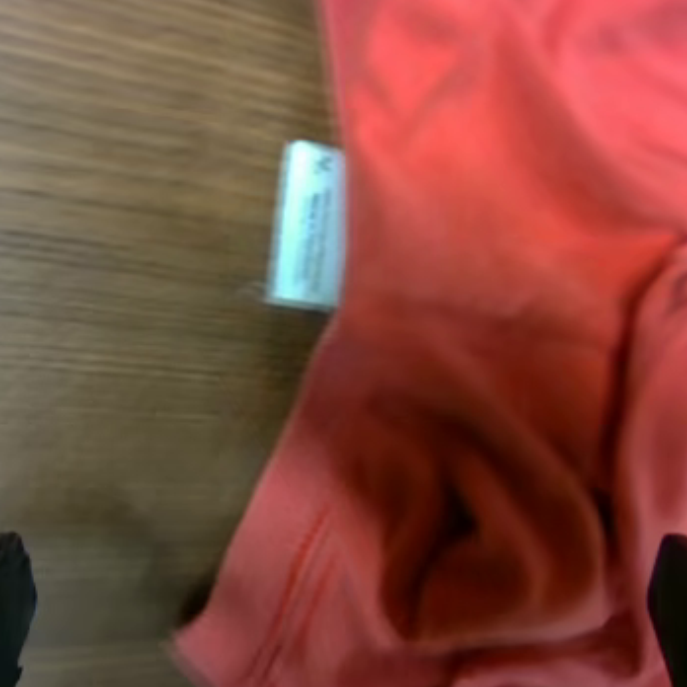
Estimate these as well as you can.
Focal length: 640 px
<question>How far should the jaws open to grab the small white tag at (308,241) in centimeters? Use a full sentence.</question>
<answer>The small white tag at (308,241) is roughly 1.5 cm across.</answer>
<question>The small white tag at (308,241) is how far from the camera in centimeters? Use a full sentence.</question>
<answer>By my estimate, the small white tag at (308,241) is 13.7 cm from the camera.</answer>
